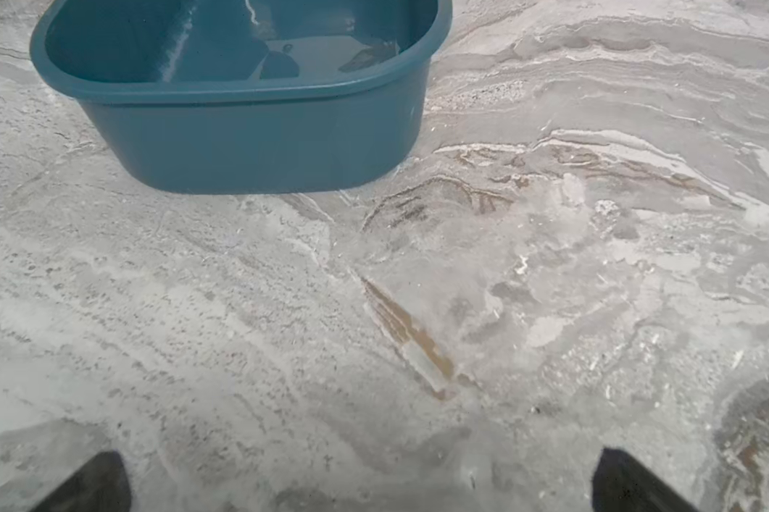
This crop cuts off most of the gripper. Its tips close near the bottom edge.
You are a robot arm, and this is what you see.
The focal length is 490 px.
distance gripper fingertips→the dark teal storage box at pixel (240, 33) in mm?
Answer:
~270 mm
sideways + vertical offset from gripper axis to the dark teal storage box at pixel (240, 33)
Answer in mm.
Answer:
77 mm left, 40 mm up
